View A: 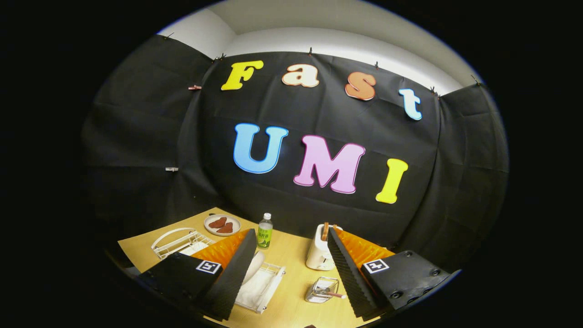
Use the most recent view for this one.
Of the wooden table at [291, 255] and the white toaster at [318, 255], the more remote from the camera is the wooden table.
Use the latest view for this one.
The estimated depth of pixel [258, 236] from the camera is 22.6 inches.
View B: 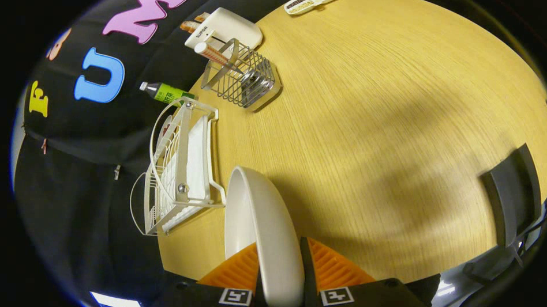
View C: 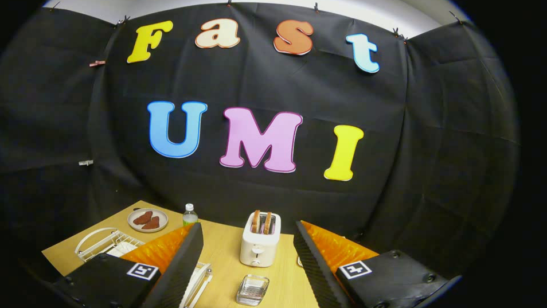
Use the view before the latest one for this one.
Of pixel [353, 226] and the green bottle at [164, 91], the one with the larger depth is the green bottle at [164, 91].
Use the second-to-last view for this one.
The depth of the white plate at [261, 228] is 3.7 inches.
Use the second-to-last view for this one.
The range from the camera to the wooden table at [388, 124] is 5.8 inches.
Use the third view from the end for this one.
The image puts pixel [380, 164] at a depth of 31.2 inches.
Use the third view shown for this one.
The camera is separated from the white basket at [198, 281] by 16.2 inches.
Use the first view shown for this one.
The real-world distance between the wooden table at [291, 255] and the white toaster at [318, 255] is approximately 7.1 inches.
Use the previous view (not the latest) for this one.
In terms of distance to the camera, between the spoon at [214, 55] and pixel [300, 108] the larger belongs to pixel [300, 108].
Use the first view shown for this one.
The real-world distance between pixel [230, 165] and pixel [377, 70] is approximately 52.2 inches.
